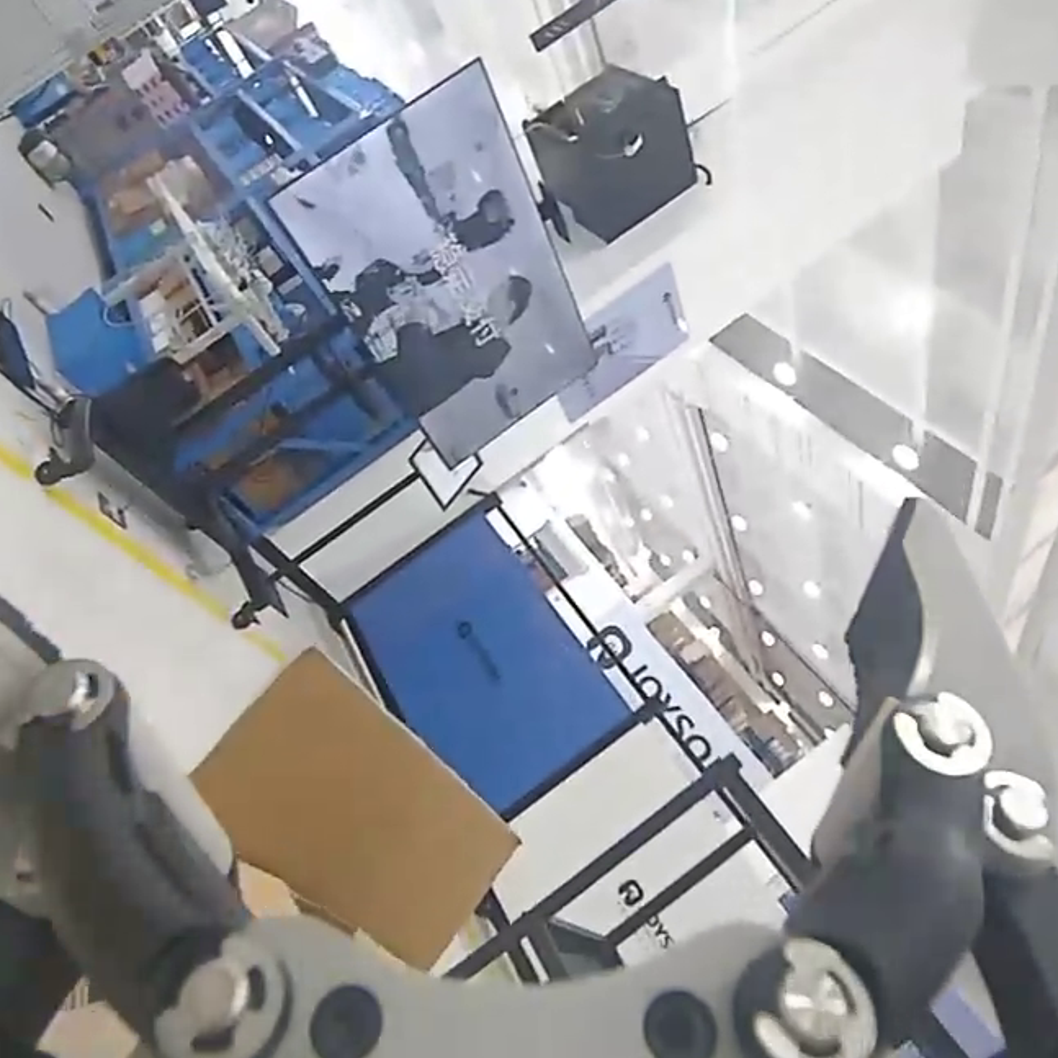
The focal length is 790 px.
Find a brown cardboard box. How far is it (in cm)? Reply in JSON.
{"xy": [326, 793], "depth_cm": 48.7}
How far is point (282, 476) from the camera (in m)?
3.734
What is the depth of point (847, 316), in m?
9.369
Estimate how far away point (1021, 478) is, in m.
8.466
